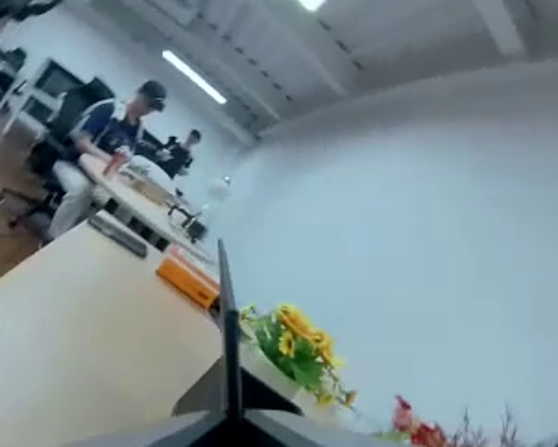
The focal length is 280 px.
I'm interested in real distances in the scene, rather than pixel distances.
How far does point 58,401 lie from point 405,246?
1.344 metres

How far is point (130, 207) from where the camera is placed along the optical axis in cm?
107.6

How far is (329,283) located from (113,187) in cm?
116.6

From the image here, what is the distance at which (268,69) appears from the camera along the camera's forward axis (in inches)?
157.75

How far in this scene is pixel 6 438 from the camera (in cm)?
9.2

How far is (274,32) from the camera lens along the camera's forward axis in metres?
3.155

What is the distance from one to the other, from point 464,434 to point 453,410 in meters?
0.357

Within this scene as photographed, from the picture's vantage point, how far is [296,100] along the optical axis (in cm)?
432.8

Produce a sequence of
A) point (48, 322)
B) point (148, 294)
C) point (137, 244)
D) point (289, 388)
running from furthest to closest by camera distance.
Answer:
point (137, 244)
point (148, 294)
point (289, 388)
point (48, 322)

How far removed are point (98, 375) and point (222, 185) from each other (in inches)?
50.09

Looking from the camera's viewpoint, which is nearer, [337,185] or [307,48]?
[337,185]

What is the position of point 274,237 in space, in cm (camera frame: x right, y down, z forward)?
(-3.4, 10.6, 218.1)

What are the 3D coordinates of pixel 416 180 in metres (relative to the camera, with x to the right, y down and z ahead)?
(0.754, -0.252, 1.511)

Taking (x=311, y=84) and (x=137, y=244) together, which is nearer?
(x=137, y=244)

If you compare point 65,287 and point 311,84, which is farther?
point 311,84

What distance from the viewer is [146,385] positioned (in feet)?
0.844

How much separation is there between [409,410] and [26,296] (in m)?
0.662

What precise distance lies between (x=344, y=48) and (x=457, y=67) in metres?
1.203

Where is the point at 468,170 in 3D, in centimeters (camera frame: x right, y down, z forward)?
(92.5, -28.3, 128.6)

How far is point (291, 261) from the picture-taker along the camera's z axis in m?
1.810

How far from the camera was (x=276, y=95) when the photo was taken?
4364 millimetres

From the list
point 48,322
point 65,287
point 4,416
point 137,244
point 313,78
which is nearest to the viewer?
point 4,416

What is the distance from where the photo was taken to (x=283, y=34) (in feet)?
8.519
